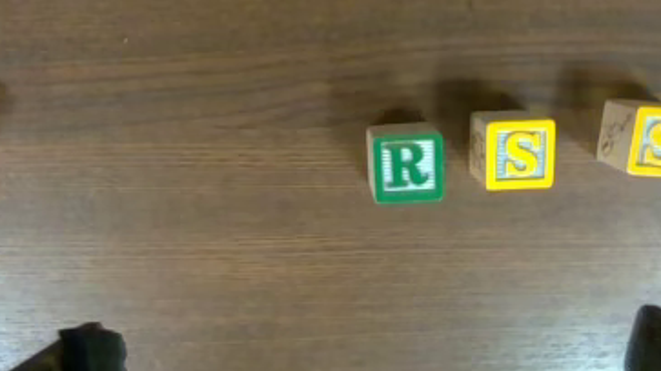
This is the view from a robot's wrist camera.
In the frame, is the green-bordered cube @ (405, 146) to the right or to the left of the yellow cube @ (649, 139)?
Left
Is the width of the green-bordered cube @ (405, 146) larger than 1.7 cm?
Yes
